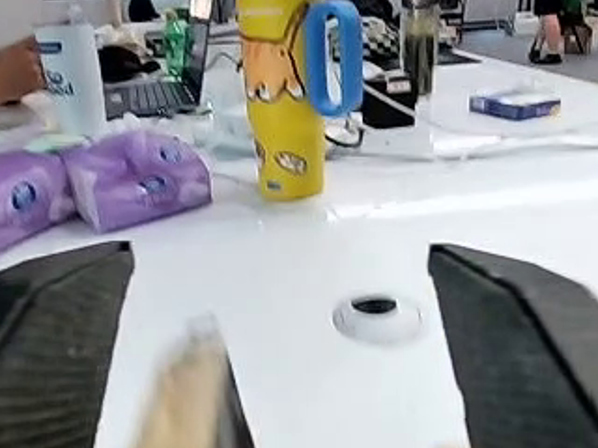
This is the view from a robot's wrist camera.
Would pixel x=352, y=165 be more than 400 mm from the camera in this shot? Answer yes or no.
Yes
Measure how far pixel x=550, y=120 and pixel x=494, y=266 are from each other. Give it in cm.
Around 80.1 cm
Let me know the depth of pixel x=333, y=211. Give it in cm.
Around 53.1 cm
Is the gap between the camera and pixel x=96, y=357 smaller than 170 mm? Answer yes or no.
Yes
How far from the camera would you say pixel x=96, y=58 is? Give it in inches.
Around 34.1 in
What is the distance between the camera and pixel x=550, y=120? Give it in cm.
Around 80.2 cm
